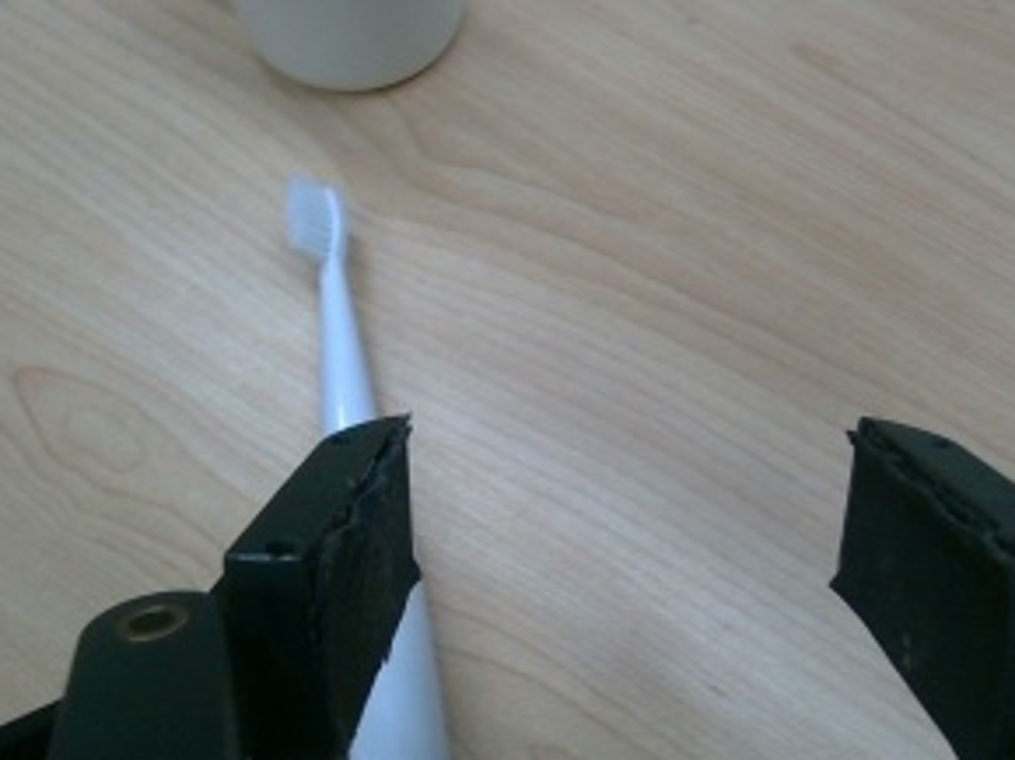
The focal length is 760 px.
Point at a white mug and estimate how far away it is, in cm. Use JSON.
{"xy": [348, 43], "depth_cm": 21.9}
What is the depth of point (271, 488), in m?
0.191
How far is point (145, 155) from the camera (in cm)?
22.7
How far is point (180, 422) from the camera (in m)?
0.197
